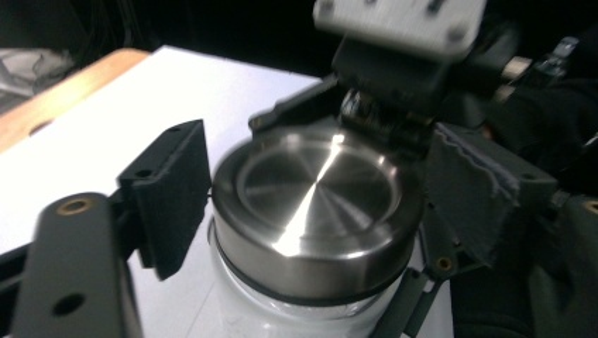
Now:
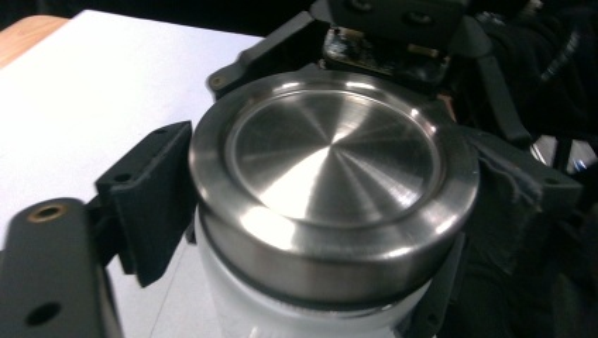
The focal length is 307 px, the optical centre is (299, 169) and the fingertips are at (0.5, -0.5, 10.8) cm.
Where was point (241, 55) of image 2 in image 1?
[277, 105]
